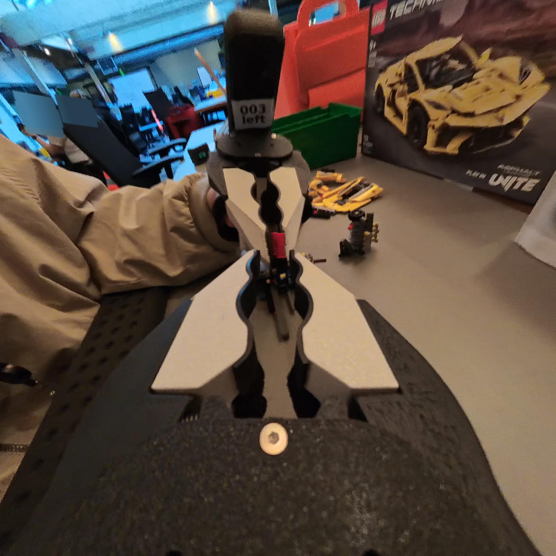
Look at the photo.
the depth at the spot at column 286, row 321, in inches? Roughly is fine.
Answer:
Depth: 11 inches.
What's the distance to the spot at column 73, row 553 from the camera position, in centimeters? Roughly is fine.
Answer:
Estimated at 4 centimeters.
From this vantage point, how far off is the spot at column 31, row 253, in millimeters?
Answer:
Approximately 275 millimeters.
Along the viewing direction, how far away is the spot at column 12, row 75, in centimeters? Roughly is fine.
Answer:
Its depth is about 419 centimeters.
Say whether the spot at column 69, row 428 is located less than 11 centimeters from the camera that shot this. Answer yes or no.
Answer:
No
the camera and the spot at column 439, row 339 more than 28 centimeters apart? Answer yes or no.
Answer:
No
